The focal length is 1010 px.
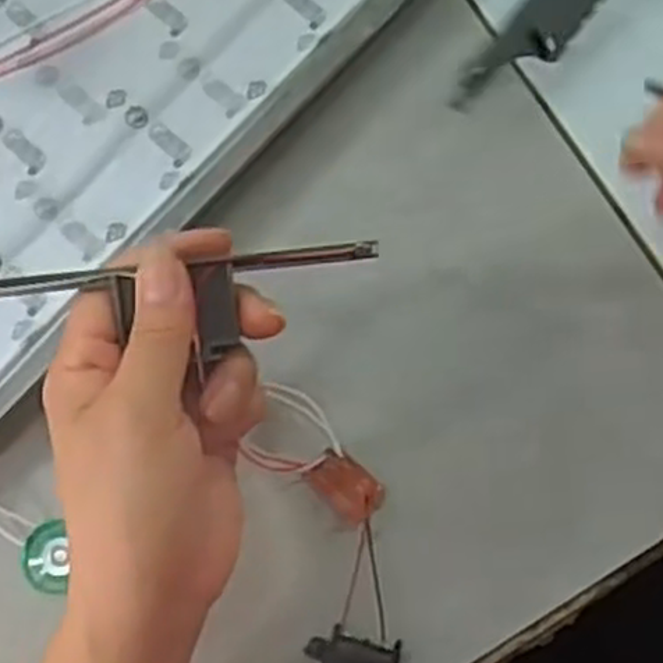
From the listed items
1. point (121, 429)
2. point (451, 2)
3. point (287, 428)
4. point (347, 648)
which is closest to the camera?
point (121, 429)

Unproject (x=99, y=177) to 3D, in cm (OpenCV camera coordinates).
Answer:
(-9.6, -6.4, 42.7)

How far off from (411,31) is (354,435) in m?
0.178

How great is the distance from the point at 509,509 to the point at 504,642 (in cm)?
5.1

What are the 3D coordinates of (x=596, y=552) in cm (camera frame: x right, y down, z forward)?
(10.3, 8.6, 38.7)

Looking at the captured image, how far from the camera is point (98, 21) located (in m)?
0.444

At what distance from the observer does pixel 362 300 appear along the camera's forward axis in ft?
1.342

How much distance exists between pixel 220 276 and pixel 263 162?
100 millimetres

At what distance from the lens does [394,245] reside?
0.411 meters

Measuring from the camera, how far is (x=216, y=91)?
436 millimetres

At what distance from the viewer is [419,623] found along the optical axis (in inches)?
14.87

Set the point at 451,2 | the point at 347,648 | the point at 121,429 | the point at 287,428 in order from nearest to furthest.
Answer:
the point at 121,429 < the point at 347,648 < the point at 287,428 < the point at 451,2

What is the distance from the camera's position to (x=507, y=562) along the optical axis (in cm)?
38.6

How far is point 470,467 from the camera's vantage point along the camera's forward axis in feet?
1.283

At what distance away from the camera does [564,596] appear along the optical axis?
1.264ft

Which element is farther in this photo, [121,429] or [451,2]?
[451,2]

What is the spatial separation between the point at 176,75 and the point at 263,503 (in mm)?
187

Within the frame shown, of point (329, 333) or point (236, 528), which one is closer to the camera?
point (236, 528)

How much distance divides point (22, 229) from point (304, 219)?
11.6 cm

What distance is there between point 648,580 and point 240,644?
22.83 inches

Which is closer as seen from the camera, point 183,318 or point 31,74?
point 183,318

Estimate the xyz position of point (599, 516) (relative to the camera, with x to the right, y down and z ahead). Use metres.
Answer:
(0.105, 0.072, 0.389)

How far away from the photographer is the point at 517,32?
1.364ft
